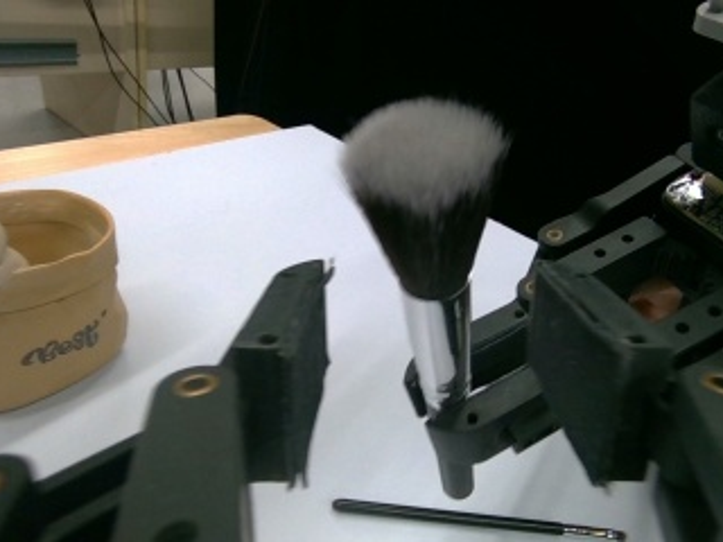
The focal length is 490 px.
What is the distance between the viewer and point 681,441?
0.064 m

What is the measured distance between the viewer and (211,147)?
20.23 inches

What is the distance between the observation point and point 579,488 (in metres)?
0.261

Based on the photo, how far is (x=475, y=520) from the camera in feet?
0.761

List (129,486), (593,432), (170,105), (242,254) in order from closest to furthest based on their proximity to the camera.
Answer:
(129,486)
(593,432)
(242,254)
(170,105)

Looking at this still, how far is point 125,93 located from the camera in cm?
152.6

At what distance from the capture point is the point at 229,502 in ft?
0.170

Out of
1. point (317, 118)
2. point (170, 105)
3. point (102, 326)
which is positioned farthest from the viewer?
point (170, 105)

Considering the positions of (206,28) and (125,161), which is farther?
(206,28)

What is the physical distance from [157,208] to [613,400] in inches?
15.39

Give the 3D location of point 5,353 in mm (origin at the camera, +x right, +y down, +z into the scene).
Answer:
(-151, 35, 213)

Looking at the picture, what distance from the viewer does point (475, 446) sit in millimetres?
123

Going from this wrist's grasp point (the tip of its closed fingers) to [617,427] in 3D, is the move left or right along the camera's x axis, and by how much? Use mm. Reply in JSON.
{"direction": "right", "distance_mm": 25}

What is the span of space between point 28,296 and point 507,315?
19.1 centimetres

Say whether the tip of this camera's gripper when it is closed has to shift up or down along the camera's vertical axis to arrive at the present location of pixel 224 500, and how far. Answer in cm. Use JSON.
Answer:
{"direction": "down", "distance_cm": 1.7}

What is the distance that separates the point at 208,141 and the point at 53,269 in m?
0.393

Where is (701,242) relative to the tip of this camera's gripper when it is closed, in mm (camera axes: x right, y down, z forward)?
(87, -16, 28)

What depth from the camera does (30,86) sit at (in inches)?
81.00

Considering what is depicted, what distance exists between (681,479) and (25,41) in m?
1.646

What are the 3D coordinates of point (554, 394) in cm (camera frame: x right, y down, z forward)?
(3.6, 2.3, 9.0)

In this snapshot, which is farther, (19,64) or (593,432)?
(19,64)

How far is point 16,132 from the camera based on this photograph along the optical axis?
1.730 meters

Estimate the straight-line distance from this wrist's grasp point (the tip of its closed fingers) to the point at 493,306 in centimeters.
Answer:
29.0

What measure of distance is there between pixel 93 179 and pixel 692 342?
43.7 cm

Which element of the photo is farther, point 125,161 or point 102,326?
point 125,161

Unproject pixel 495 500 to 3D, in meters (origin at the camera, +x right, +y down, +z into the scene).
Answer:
(0.069, 0.117, 0.246)

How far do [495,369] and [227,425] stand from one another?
98 millimetres
